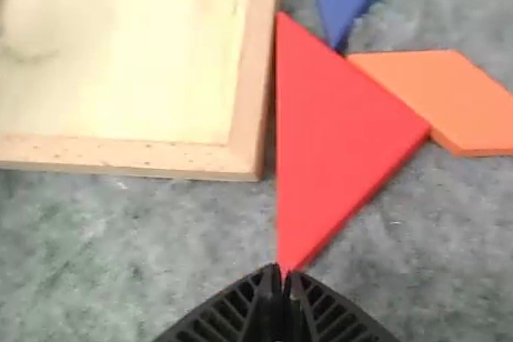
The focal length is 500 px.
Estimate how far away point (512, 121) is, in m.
0.16
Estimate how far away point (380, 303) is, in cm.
15.3
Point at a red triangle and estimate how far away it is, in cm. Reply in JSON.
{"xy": [346, 132], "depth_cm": 15.9}
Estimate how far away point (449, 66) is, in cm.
16.5
